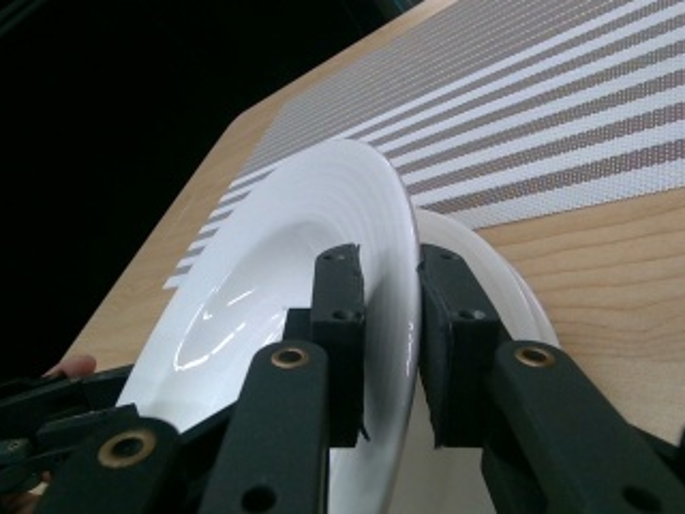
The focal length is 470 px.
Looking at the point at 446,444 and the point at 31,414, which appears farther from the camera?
the point at 31,414

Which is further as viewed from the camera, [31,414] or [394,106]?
[394,106]

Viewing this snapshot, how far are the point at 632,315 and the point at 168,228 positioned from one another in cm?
56.7

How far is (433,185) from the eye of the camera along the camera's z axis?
0.27m

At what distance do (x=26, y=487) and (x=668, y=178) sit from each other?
28.2cm

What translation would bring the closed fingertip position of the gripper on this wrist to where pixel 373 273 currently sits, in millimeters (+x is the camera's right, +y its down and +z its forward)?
(-3, -3, 1)

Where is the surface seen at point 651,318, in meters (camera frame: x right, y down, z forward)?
(0.098, 0.019, 0.146)

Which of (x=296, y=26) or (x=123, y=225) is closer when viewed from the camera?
(x=123, y=225)

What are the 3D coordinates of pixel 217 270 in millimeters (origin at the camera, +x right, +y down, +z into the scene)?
(-62, 7, 233)

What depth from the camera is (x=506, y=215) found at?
8.53 inches

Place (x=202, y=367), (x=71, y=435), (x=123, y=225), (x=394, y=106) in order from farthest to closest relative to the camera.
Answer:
(x=123, y=225)
(x=394, y=106)
(x=202, y=367)
(x=71, y=435)

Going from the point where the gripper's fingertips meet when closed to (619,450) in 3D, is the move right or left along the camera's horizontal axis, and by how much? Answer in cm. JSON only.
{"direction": "right", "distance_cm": 2.1}

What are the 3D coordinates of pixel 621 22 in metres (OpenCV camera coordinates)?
(0.151, -0.127, 0.248)

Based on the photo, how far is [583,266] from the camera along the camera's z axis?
17.4 cm

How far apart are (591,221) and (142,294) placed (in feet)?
1.51

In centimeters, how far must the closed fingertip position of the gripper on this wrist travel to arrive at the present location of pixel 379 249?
0.9

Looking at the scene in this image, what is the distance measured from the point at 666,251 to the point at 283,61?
153.2 centimetres

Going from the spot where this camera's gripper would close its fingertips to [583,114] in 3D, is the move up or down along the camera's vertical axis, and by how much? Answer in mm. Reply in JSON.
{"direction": "up", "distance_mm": 76}

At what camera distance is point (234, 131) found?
705 millimetres

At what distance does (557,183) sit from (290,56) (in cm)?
146.3

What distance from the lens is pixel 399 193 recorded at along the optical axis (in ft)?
0.37

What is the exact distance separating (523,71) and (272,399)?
28.2 cm

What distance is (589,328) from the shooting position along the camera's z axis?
0.516 ft

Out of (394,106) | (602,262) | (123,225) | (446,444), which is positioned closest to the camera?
(446,444)

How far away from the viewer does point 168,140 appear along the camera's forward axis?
4.538 ft

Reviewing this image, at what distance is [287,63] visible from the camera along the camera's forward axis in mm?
1521

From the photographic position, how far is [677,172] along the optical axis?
0.17m
